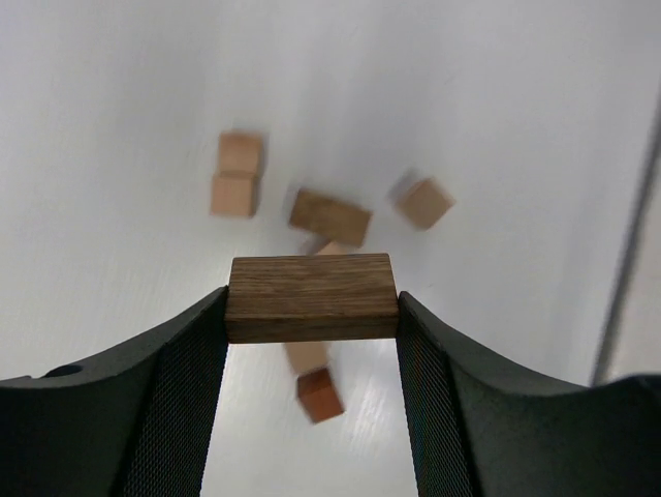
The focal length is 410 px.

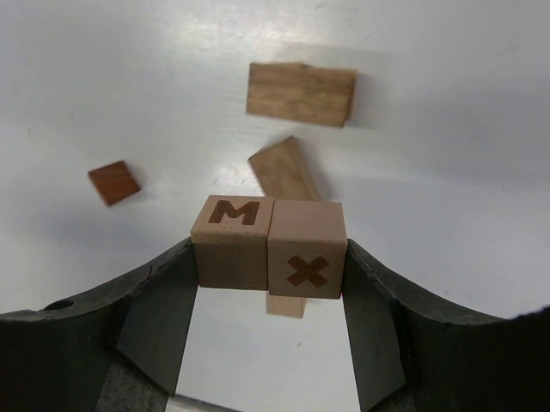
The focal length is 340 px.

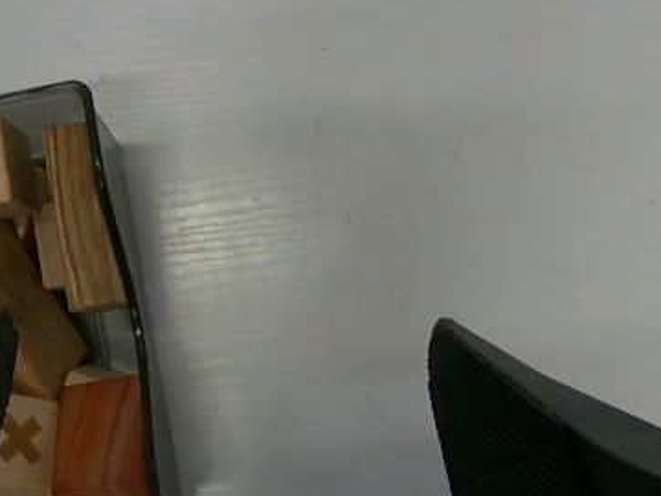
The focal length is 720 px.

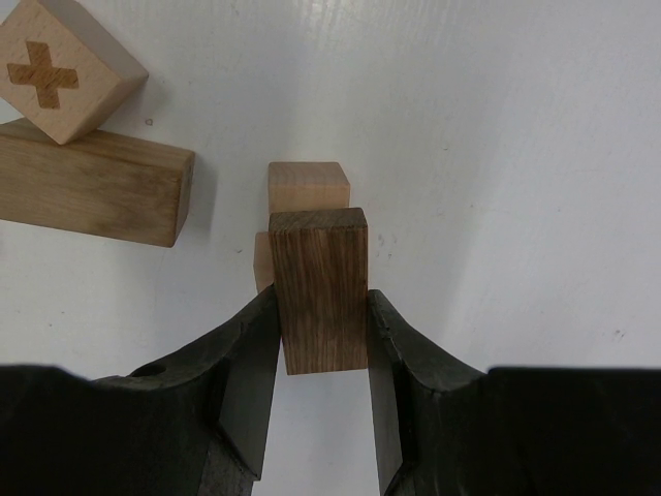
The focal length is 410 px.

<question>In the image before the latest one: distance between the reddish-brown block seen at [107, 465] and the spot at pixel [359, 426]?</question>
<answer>Around 4.0in.</answer>
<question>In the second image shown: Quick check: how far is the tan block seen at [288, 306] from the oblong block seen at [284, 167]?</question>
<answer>Estimated: 4.3in.</answer>
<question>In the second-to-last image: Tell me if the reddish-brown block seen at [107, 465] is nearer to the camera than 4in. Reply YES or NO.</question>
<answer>NO</answer>
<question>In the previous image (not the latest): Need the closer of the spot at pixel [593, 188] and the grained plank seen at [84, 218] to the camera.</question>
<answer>The grained plank seen at [84, 218] is closer.</answer>
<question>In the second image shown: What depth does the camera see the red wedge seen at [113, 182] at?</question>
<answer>Roughly 10.5in.</answer>
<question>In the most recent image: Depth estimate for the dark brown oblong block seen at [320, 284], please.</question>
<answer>Close to 5.4in.</answer>
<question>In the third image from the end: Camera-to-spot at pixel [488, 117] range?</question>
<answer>That's 8.6in.</answer>
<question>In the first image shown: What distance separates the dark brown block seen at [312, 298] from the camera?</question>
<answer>About 5.6in from the camera.</answer>
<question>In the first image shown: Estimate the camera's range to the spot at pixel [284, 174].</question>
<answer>Somewhere near 13.1in.</answer>
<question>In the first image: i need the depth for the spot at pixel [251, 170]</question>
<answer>About 11.9in from the camera.</answer>
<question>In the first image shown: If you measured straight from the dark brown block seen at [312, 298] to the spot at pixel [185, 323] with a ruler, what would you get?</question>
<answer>My estimate is 1.8in.</answer>
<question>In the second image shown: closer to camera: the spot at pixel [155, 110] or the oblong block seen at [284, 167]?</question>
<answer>The oblong block seen at [284, 167] sits closer.</answer>
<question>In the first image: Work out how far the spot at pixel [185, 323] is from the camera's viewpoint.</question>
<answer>Roughly 4.3in from the viewpoint.</answer>
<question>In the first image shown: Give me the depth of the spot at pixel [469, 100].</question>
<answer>About 13.6in.</answer>
